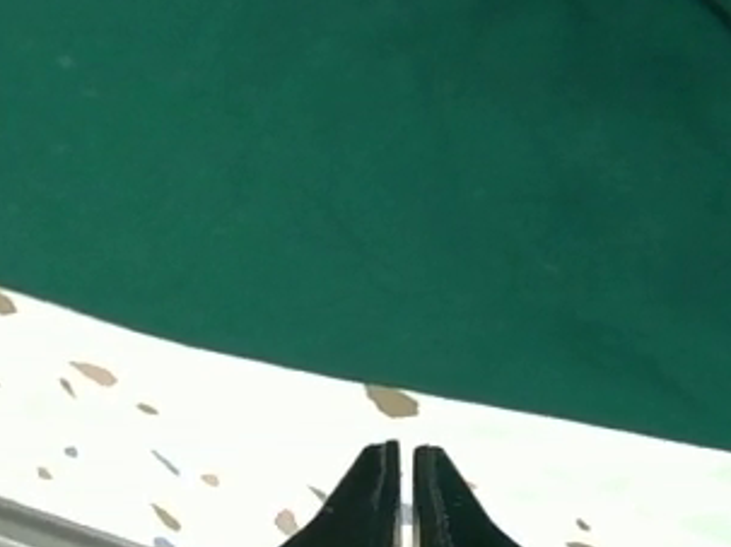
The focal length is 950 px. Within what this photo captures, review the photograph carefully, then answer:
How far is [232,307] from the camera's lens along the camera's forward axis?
28.3cm

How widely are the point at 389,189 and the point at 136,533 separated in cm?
25.7

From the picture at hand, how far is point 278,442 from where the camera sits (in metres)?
0.323

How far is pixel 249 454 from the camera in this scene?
13.25 inches

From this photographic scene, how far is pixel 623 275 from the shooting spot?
21.6cm

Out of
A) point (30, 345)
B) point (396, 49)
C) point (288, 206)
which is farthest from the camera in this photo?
point (30, 345)

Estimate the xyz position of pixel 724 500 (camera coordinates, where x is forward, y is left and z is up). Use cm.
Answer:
(25.1, -9.8, -6.2)

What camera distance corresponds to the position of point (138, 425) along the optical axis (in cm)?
35.6

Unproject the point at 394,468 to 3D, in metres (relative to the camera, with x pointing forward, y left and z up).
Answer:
(0.130, -0.004, -0.027)

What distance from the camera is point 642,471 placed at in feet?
0.845

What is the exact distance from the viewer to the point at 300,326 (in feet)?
0.904

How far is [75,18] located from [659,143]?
0.142 m

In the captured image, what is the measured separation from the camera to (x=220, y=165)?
250 millimetres

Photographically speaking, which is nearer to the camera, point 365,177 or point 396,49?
point 396,49

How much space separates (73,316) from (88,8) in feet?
0.410

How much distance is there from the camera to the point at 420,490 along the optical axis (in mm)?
120

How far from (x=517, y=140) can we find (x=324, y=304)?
0.272 ft

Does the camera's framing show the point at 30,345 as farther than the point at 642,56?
Yes

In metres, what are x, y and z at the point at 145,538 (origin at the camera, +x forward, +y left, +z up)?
(0.418, 0.097, -0.118)

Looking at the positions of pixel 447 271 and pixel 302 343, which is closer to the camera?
pixel 447 271

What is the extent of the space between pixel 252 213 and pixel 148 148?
0.032 m

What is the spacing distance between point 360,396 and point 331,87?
10.7 centimetres

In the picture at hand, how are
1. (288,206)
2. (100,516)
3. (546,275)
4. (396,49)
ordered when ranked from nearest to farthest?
(396,49), (546,275), (288,206), (100,516)
